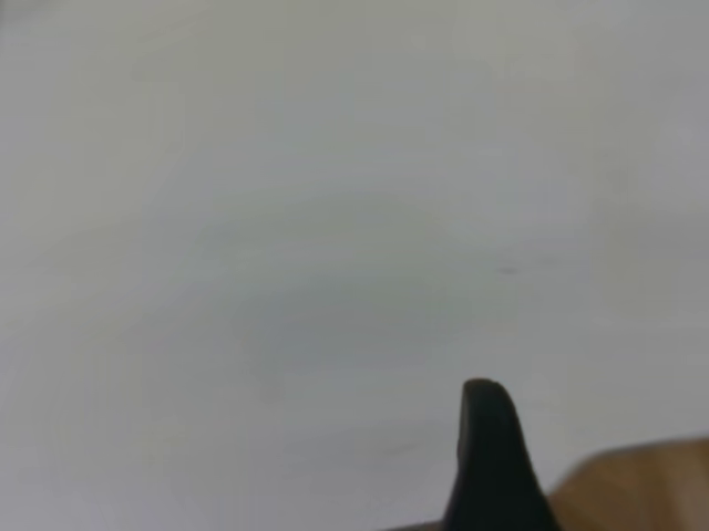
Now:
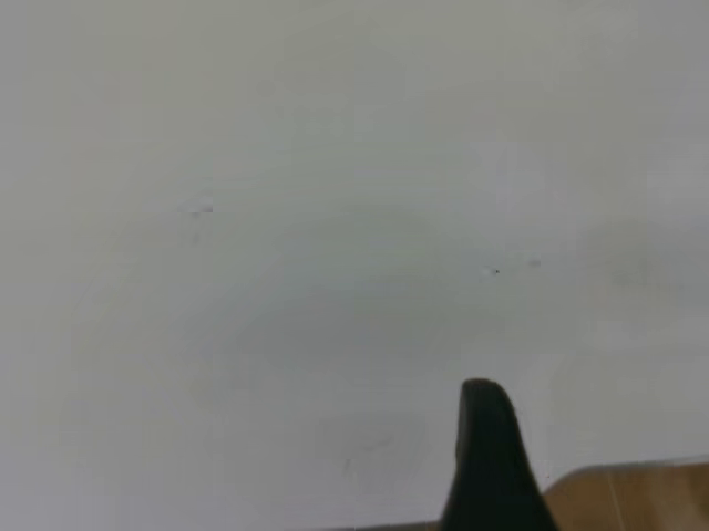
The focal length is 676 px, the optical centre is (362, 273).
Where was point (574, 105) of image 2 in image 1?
[571, 98]
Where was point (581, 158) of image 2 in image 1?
[582, 150]
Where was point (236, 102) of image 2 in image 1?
[243, 122]
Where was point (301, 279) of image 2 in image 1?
[323, 290]
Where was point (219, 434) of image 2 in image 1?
[259, 446]
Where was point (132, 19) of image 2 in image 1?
[134, 48]
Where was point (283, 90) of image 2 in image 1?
[287, 106]
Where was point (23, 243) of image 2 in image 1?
[53, 278]
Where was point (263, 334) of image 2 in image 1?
[291, 347]
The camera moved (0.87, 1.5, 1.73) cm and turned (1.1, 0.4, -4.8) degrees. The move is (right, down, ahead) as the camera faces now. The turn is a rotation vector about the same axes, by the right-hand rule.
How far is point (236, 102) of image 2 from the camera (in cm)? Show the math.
Match in image 1: (243, 122)
Lens distortion: small
With the camera's turn undone = (243, 122) rotated by (-1.1, -0.4, 4.8) degrees = (251, 126)
Shift in y = 126 - 102 = 24 px
Pixels from centre = 126 - 273 = -147 px
Depth = (focal length * move down - pixels from centre * move ahead) / shift = (676 * 1.5 - (-147) * 1.73) / 24 = (1014 - (-254.31)) / 24 = 1268.31 / 24 = 52.8 cm
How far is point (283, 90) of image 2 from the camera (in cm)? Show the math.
Match in image 1: (287, 106)
Lens distortion: small
With the camera's turn undone = (287, 106) rotated by (-1.1, -0.4, 4.8) degrees = (296, 114)
Shift in y = 114 - 90 = 24 px
Pixels from centre = 114 - 273 = -159 px
Depth = (focal length * move down - pixels from centre * move ahead) / shift = (676 * 1.5 - (-159) * 1.73) / 24 = (1014 - (-275.07)) / 24 = 1289.07 / 24 = 53.7 cm
